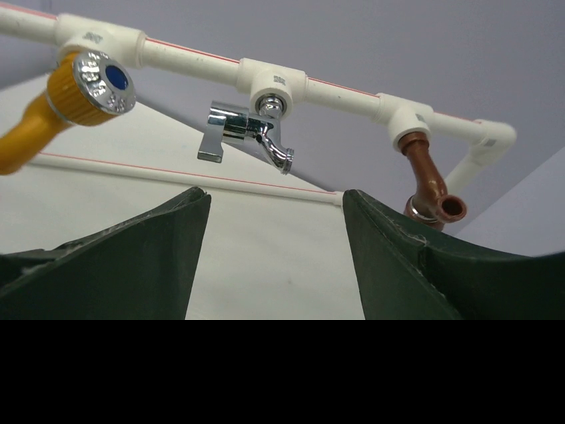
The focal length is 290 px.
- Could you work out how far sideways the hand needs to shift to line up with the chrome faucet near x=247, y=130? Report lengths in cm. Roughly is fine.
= 2 to the left
